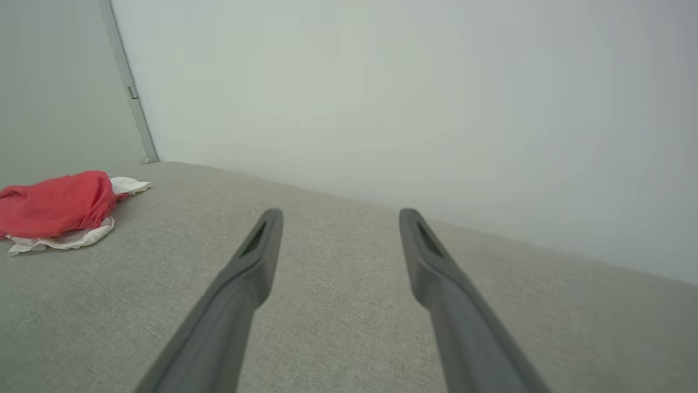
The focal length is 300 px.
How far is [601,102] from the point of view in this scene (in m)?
0.449

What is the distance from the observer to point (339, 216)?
44.1 centimetres

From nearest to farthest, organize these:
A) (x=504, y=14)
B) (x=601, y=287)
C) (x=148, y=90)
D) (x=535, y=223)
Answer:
(x=601, y=287), (x=504, y=14), (x=535, y=223), (x=148, y=90)

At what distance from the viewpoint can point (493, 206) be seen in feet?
1.899

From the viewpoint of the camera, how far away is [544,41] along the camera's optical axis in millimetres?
448

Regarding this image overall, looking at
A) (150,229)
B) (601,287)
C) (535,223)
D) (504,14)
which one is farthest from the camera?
(535,223)

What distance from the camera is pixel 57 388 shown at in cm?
21.1

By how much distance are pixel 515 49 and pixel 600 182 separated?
0.262 meters

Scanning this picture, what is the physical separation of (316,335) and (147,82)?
3.033 feet

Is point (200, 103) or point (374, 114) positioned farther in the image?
point (200, 103)

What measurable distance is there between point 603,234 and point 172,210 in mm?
726

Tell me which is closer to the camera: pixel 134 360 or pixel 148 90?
pixel 134 360

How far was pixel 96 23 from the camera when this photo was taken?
0.726m

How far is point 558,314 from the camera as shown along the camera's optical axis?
0.294 metres

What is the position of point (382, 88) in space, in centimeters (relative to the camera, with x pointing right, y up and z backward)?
(6.4, 20.9, -57.2)

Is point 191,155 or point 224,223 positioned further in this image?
point 191,155

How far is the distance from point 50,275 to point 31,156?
0.595 meters

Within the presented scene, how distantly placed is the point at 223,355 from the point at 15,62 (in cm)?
97.0

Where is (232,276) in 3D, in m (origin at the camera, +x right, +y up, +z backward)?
(-0.031, -0.021, -0.075)

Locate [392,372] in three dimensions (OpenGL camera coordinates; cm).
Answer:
(3.5, -14.1, -23.3)

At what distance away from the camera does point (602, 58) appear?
428mm

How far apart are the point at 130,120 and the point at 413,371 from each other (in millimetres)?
1028

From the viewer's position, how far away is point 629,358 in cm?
25.3
